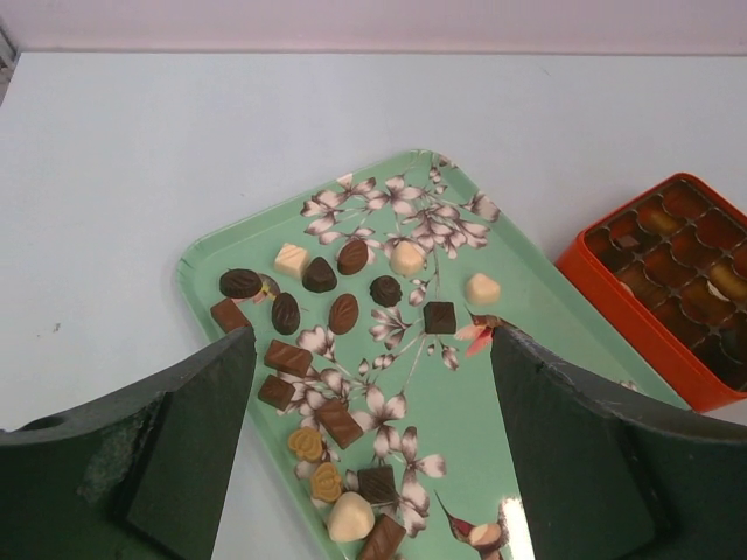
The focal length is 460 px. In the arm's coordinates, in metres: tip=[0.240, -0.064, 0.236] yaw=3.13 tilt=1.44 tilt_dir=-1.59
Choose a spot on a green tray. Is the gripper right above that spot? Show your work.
Green tray: pixel (426, 401)
Going straight down, the gripper lands at: (346, 466)
Offset right in the image ≈ 0.063 m
Offset up in the image ≈ 0.051 m
Image right, in the arm's axes = (cos(yaw), sin(yaw)) = (cos(3.13), sin(3.13)) = (-1.000, 0.012)
Image up, in the arm's axes = (-sin(yaw), cos(yaw)) = (-0.012, -1.000)
Move = offset right · image right + offset up · image up = 0.063 · (-1.000, 0.012) + 0.051 · (-0.012, -1.000) = (-0.064, -0.050) m
Target = tip + move = (0.240, -0.064) + (-0.064, -0.050) = (0.176, -0.114) m
Distance to move = √((-0.064)² + (-0.050)²) = 0.081 m
Lined up (within 0.02 m)? 0.081 ≥ 0.02, so no
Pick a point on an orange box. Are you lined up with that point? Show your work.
Orange box: pixel (660, 265)
Going straight down, the gripper lands at: (346, 466)
Offset right in the image ≈ 0.287 m
Offset up in the image ≈ 0.175 m
Image right, in the arm's axes = (cos(yaw), sin(yaw)) = (cos(3.13), sin(3.13)) = (-1.000, 0.012)
Image up, in the arm's axes = (-sin(yaw), cos(yaw)) = (-0.012, -1.000)
Move = offset right · image right + offset up · image up = 0.287 · (-1.000, 0.012) + 0.175 · (-0.012, -1.000) = (-0.289, -0.172) m
Target = tip + move = (0.240, -0.064) + (-0.289, -0.172) = (-0.049, -0.236) m
Distance to move = √((-0.289)² + (-0.172)²) = 0.336 m
Lined up (within 0.02 m)? 0.336 ≥ 0.02, so no
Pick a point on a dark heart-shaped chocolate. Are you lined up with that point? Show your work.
Dark heart-shaped chocolate: pixel (320, 279)
Going straight down, the gripper lands at: (346, 466)
Offset right in the image ≈ -0.029 m
Offset up in the image ≈ 0.153 m
Image right, in the arm's axes = (cos(yaw), sin(yaw)) = (cos(3.13), sin(3.13)) = (-1.000, 0.012)
Image up, in the arm's axes = (-sin(yaw), cos(yaw)) = (-0.012, -1.000)
Move = offset right · image right + offset up · image up = -0.029 · (-1.000, 0.012) + 0.153 · (-0.012, -1.000) = (0.027, -0.153) m
Target = tip + move = (0.240, -0.064) + (0.027, -0.153) = (0.267, -0.217) m
Distance to move = √(0.027² + (-0.153)²) = 0.155 m
Lined up (within 0.02 m)? 0.155 ≥ 0.02, so no
